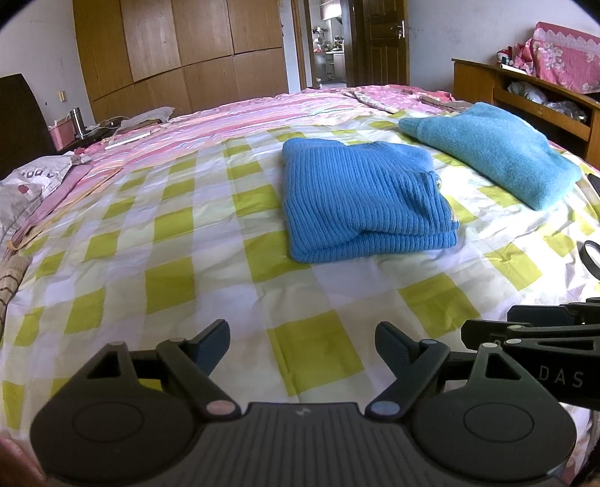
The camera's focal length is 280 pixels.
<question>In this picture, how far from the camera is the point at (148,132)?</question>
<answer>95.3 centimetres</answer>
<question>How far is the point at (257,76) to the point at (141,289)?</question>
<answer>227.4 centimetres</answer>
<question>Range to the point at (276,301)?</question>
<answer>22.5 centimetres</answer>
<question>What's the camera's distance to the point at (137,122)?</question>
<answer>118.0 centimetres</answer>
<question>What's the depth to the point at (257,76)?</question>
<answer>192.1 centimetres</answer>
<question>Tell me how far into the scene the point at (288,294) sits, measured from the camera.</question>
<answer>23.0 centimetres</answer>
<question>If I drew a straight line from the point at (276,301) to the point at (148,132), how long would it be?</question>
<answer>111.1 centimetres</answer>
